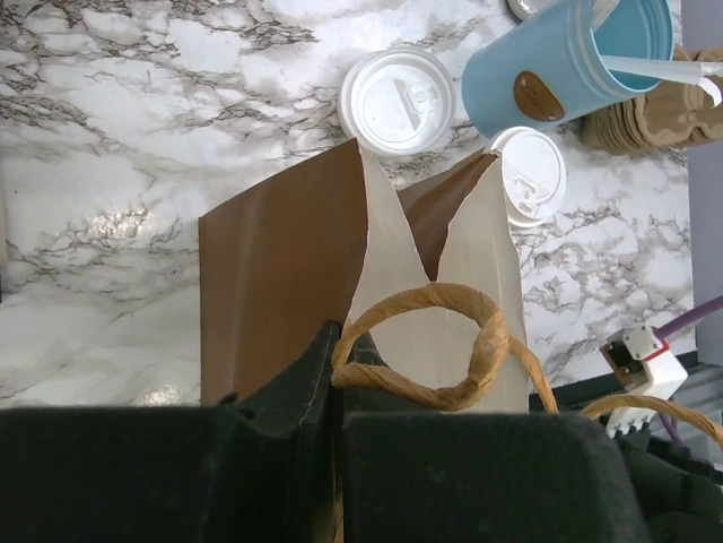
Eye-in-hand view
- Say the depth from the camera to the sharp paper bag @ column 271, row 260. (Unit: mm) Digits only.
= 206
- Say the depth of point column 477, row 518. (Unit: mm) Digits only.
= 29
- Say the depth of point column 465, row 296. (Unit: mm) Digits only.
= 85
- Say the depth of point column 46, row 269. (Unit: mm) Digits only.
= 322
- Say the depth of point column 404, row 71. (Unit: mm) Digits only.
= 395
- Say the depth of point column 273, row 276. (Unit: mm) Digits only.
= 202
